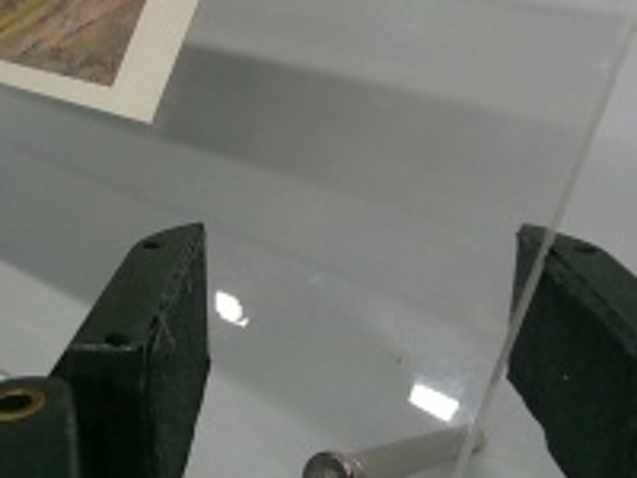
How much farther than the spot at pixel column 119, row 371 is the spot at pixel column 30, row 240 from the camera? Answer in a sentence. The depth of the spot at pixel column 30, row 240 exceeds that of the spot at pixel column 119, row 371 by 143 millimetres.
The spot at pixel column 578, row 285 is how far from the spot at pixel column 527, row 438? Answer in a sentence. The distance separating the spot at pixel column 527, row 438 and the spot at pixel column 578, row 285 is roughly 73 millimetres.
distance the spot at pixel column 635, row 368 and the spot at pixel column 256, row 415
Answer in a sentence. The straight-line distance between the spot at pixel column 635, row 368 and the spot at pixel column 256, row 415 is 110 millimetres.
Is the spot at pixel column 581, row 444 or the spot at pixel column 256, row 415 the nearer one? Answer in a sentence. In the comparison between the spot at pixel column 581, row 444 and the spot at pixel column 256, row 415, the closer to the camera is the spot at pixel column 581, row 444.
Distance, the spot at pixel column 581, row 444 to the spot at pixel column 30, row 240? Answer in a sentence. A string stretched from the spot at pixel column 581, row 444 to the spot at pixel column 30, row 240 would measure 182 millimetres.
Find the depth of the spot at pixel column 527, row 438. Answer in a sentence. From the lens, the spot at pixel column 527, row 438 is about 151 millimetres away.
